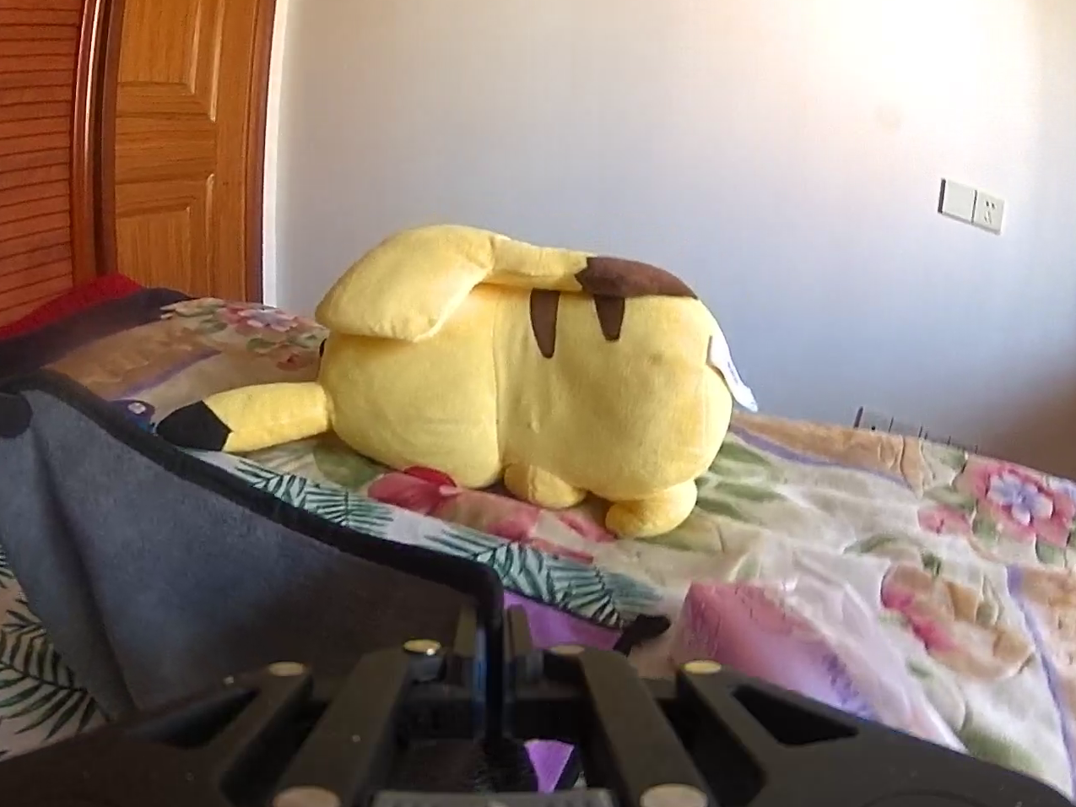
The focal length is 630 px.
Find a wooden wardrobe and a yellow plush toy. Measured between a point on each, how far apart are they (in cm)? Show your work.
Wooden wardrobe: at (42, 100), depth ≈ 56.4 cm
Yellow plush toy: at (478, 355), depth ≈ 50.2 cm
Gap in the image plane ≈ 72.6 cm
Depth gap = 56.4 - 50.2 = 6.2 cm
Total distance = √(gap in the image plane² + depth gap²) = √(72.6² + 6.2²) = 72.9 cm
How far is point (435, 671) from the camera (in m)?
0.096
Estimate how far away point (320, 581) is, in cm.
15.3
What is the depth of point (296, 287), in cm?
175.9
